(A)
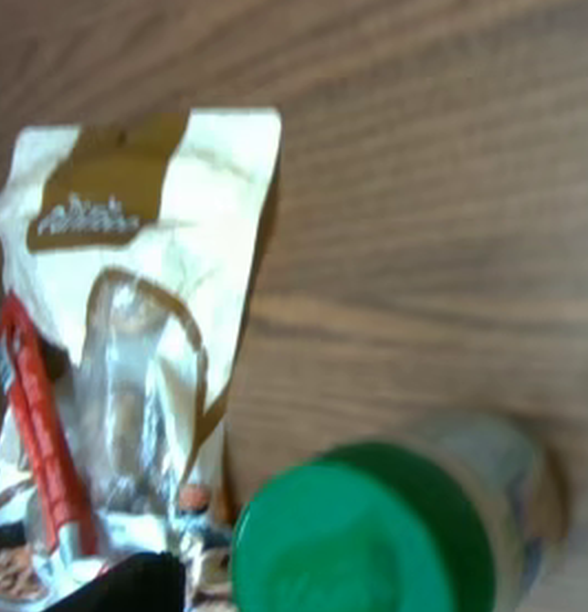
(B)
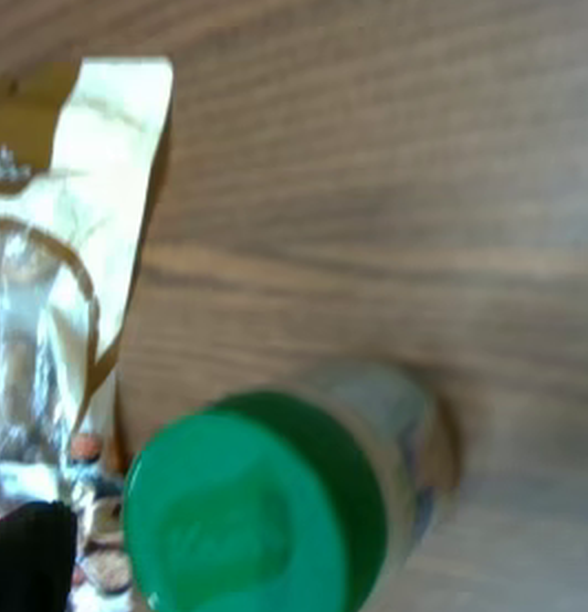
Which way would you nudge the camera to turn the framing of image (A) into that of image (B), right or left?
right
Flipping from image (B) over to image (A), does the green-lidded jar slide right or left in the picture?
right
